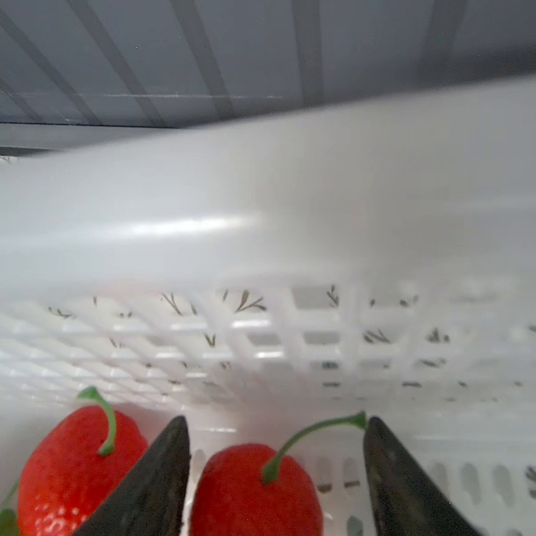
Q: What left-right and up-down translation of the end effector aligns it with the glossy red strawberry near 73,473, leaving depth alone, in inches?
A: 2.5 inches left and 0.3 inches down in the tool frame.
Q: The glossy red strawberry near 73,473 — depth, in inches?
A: I'd say 3.6 inches.
